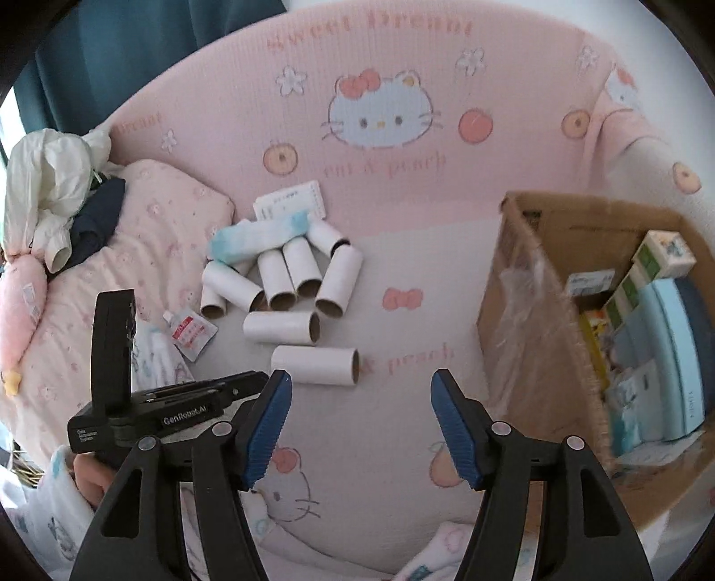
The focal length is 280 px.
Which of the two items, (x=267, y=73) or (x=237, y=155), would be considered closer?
(x=267, y=73)

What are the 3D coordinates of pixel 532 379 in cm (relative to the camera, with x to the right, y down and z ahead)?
(12.7, 5.7, 16.8)

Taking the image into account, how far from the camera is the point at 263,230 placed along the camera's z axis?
15.80 inches

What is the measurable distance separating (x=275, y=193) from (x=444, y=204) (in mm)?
318

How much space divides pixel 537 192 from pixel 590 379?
0.542 feet

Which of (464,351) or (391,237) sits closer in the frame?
(464,351)

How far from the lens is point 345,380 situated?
0.987 feet

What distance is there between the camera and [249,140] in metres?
0.419

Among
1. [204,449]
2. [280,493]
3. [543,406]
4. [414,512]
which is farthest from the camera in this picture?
[280,493]

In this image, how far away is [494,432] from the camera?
0.227ft

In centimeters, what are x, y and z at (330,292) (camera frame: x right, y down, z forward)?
(-3.6, -1.2, 35.7)

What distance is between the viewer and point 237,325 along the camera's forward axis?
1.322 feet

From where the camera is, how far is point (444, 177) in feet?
1.497

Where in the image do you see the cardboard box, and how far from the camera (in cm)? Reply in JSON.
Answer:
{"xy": [527, 322], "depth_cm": 17.1}

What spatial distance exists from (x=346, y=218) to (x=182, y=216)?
32.8 cm

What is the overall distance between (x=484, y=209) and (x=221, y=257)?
45.9cm

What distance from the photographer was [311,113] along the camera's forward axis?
39.3 centimetres

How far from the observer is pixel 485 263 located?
38.8cm
